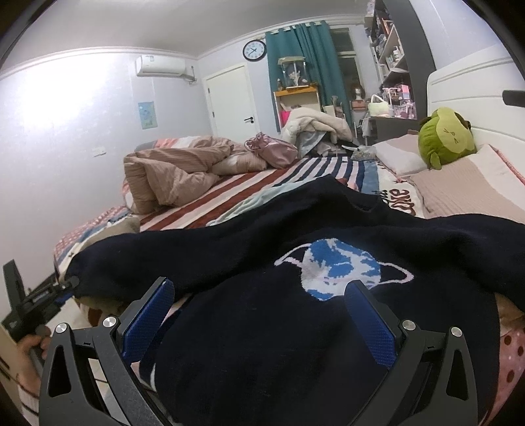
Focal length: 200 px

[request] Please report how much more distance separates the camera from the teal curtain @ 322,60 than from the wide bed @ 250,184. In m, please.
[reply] 1.122 m
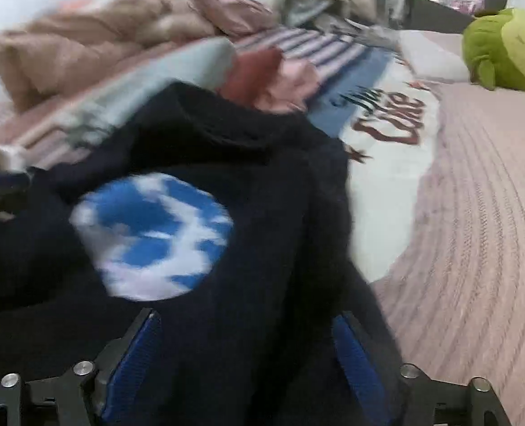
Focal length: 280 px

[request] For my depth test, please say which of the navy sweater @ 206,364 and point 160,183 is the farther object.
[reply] point 160,183
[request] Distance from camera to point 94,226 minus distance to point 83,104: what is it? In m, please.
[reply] -0.169 m
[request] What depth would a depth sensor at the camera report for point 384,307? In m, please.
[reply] 0.156 m
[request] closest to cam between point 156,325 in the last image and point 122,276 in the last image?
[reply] point 156,325 in the last image
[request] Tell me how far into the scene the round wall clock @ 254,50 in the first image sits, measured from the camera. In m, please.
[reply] 2.414 m
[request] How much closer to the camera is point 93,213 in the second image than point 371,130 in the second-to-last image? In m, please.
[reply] 1.196 m
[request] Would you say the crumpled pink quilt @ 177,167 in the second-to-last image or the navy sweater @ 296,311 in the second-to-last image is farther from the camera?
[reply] the crumpled pink quilt
